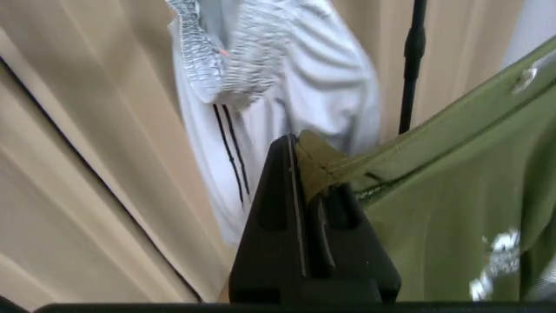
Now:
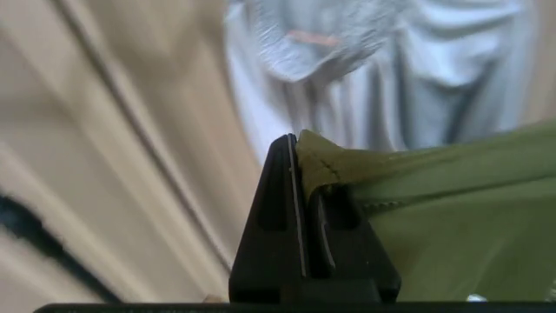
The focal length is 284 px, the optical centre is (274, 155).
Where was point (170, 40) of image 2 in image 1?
[101, 46]
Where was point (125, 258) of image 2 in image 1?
[62, 281]
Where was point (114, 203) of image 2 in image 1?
[44, 224]
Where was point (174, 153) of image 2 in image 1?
[113, 165]
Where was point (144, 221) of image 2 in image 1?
[83, 239]
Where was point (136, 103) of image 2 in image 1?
[65, 114]
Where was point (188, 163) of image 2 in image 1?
[129, 174]
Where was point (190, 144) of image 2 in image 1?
[131, 155]
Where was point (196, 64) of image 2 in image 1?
[133, 72]
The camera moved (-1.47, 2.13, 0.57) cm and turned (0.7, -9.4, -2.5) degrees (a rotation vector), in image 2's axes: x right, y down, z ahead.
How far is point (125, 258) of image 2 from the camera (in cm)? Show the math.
In image 1: (62, 281)
Lens distortion: small
Without the rotation = (62, 281) rotated by (-0.7, 9.4, 2.5) degrees = (122, 265)
Disparity in y = 265 - 258 = 7 px, too small to triangulate
Estimated depth: about 75.5 cm
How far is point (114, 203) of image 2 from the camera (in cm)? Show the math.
In image 1: (44, 224)
Lens distortion: small
Without the rotation = (44, 224) rotated by (-0.7, 9.4, 2.5) degrees = (110, 212)
Disparity in y = 212 - 203 = 9 px, too small to triangulate
Estimated depth: about 67.7 cm
